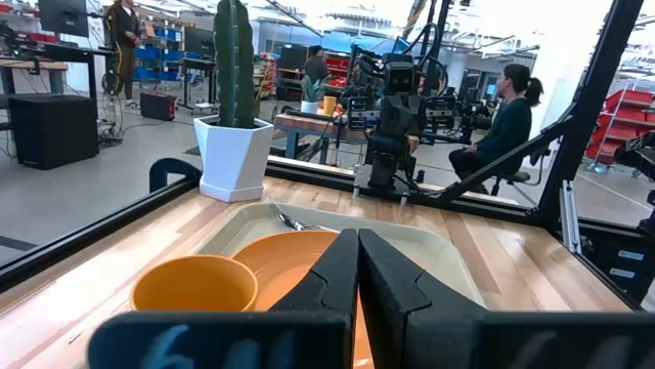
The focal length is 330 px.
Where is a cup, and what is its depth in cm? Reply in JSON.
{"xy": [199, 282], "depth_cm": 25.2}
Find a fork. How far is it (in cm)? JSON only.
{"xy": [285, 221], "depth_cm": 56.7}
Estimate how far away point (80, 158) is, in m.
3.127
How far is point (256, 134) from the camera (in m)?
0.589
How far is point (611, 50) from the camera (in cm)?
60.7
